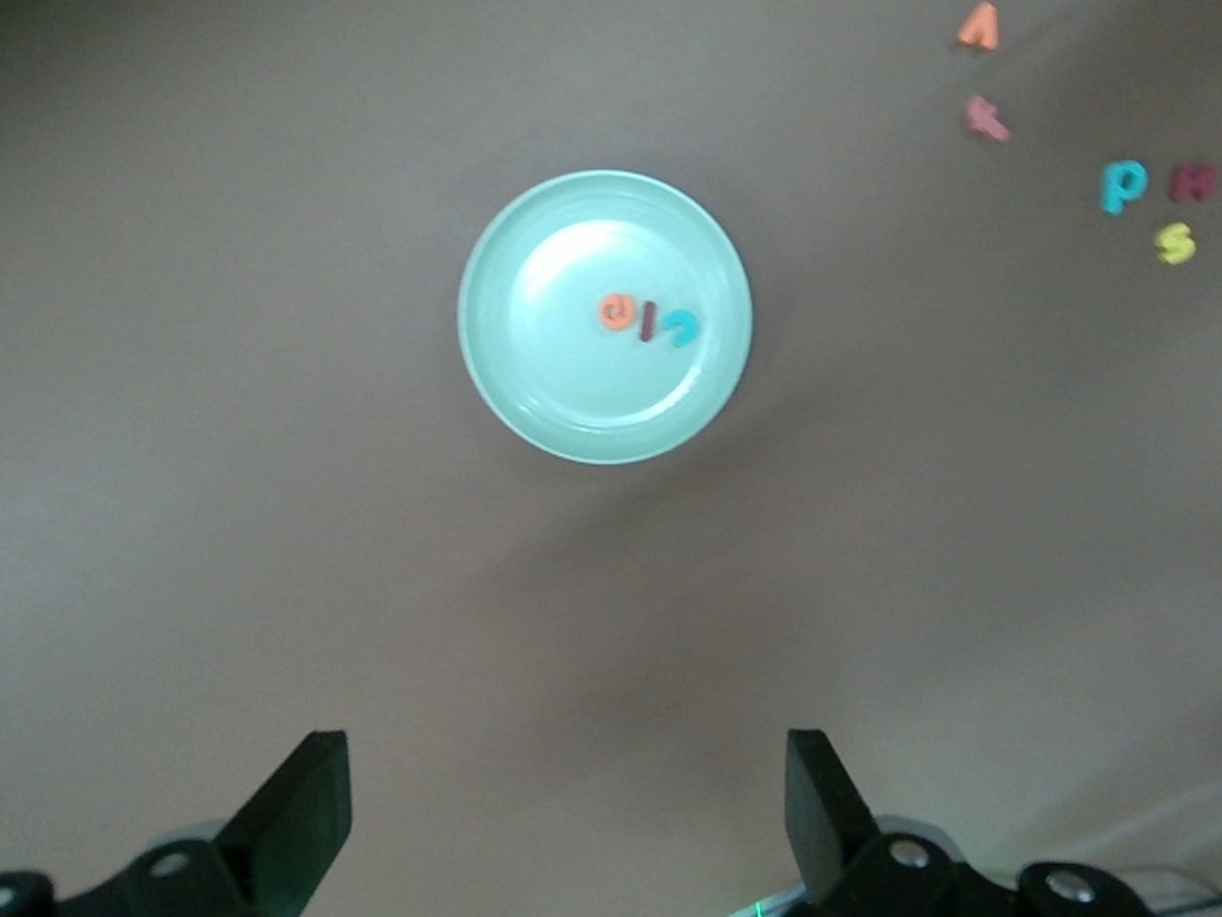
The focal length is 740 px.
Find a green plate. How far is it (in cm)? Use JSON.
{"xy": [604, 300], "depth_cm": 51.5}
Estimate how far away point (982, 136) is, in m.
0.49
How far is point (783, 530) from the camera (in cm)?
56.9
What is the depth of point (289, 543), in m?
0.57
